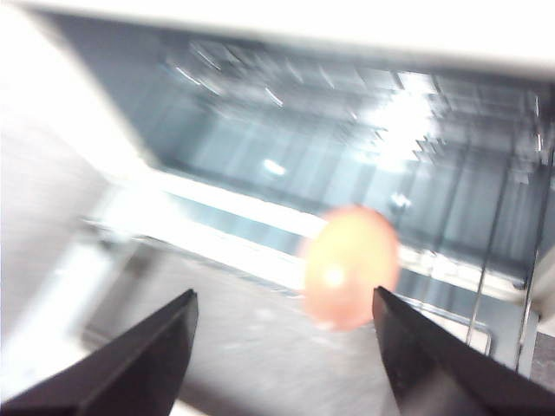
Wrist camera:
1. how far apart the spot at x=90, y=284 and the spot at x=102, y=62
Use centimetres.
Best guess: 17.3 centimetres.
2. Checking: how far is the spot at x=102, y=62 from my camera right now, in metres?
That's 0.238 metres.
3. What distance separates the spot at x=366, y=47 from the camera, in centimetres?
Depth: 11.1 centimetres.
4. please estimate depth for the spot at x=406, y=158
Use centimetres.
It's 29.3 centimetres away.
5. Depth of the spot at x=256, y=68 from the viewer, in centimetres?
31.4 centimetres or so.
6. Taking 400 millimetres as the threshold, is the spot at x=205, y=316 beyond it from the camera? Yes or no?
No
